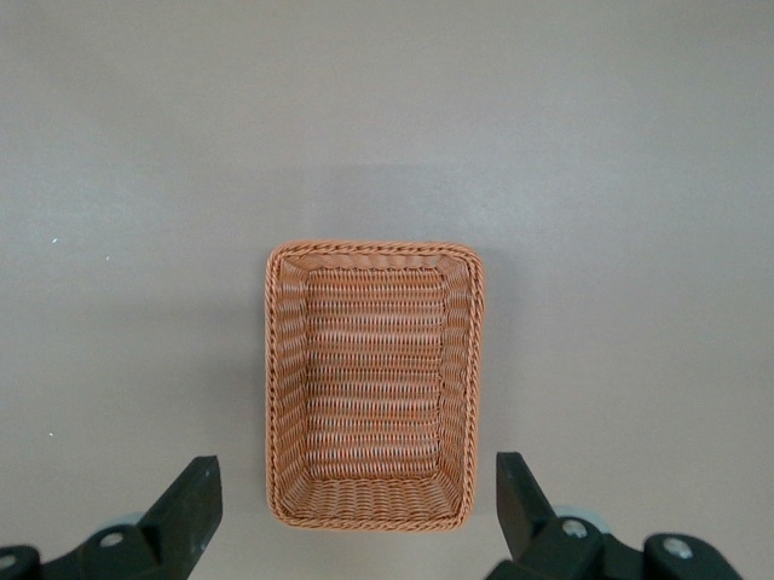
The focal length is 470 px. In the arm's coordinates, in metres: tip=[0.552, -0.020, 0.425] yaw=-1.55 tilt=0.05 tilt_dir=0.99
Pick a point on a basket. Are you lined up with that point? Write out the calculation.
Basket: pixel (375, 320)
Going straight down, the gripper lands at: (393, 311)
Gap right in the picture ≈ -0.022 m
Gap up in the picture ≈ -0.013 m
Picture right, in the arm's axes = (cos(yaw), sin(yaw)) = (cos(-1.55), sin(-1.55)) = (0.021, -1.000)
Picture up, in the arm's axes = (-sin(yaw), cos(yaw)) = (1.000, 0.021)
Move = gap right × picture right + gap up × picture up = -0.022 × (0.021, -1.000) + (-0.013) × (1.000, 0.021) = (-0.013, 0.022) m
Target = tip + move = (0.552, -0.020) + (-0.013, 0.022) = (0.539, 0.002) m
Length of the move = √((-0.013)² + 0.022²) = 0.026 m
Lined up (within 0.02 m)? 0.026 ≥ 0.02, so no
